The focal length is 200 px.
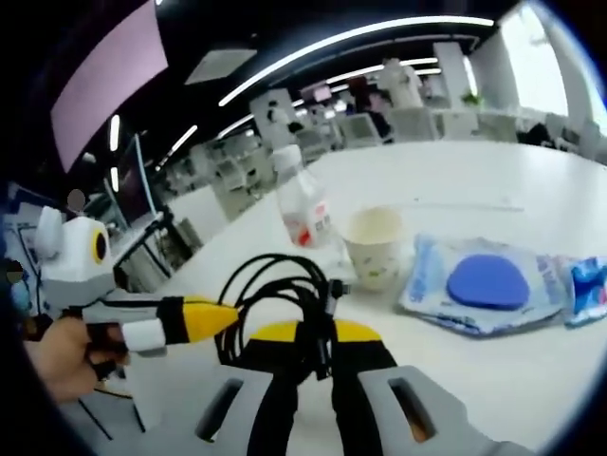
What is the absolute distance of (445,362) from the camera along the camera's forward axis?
0.409 feet

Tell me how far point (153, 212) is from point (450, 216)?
68.0cm

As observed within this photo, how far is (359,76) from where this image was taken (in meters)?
2.373

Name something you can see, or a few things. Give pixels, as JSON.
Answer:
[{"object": "blue-and-clear plastic packet", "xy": [484, 290]}]

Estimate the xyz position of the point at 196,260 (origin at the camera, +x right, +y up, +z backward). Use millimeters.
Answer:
(-303, -75, -458)

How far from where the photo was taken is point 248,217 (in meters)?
0.592

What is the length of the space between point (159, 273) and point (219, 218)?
0.857m

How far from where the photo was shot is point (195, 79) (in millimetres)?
2078

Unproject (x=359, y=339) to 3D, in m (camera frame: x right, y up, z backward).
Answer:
(0.021, -0.048, -0.080)

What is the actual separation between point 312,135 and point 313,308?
2.971m

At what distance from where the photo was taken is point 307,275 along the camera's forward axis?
292mm

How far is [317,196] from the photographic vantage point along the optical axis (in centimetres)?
21.7

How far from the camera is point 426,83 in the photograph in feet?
11.190

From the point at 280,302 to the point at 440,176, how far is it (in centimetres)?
46.9

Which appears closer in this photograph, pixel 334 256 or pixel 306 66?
pixel 334 256

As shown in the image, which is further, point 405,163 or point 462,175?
point 405,163

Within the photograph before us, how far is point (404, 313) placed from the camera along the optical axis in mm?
189

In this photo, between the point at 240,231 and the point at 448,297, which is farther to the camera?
the point at 240,231
